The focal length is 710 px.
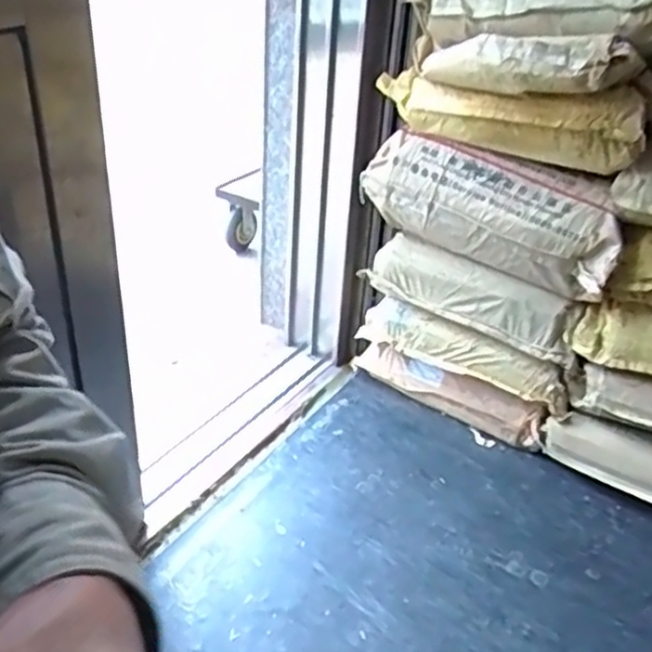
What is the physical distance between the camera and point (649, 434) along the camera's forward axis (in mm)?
1271

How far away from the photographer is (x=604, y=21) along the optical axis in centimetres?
107.9

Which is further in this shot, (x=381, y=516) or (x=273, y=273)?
(x=273, y=273)

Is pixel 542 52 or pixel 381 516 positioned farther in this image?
pixel 381 516

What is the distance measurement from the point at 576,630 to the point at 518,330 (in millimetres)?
504

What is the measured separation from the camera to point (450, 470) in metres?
1.382

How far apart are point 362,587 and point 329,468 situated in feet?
0.859

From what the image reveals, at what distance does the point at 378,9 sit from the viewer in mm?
1230

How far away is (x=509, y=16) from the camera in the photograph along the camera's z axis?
3.879ft

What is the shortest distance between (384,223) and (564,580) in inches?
27.93

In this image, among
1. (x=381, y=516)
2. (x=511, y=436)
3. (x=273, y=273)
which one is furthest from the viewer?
(x=273, y=273)

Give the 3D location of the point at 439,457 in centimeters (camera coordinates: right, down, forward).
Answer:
(22.3, 26.0, 141.0)

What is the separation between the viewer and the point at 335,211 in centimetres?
143.1

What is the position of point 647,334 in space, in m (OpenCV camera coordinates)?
(0.537, 0.015, 1.212)

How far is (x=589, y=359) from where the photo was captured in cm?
127.5

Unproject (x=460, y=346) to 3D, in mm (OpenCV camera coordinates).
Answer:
(258, 41, 1383)

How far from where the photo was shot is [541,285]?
1.278 m

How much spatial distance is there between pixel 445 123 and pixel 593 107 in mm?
248

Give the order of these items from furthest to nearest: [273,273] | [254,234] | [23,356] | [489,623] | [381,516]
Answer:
1. [254,234]
2. [273,273]
3. [381,516]
4. [489,623]
5. [23,356]

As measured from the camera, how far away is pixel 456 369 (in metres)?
1.408

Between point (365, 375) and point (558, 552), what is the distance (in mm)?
539

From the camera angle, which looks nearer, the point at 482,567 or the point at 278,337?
the point at 482,567

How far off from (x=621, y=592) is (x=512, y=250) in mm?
584
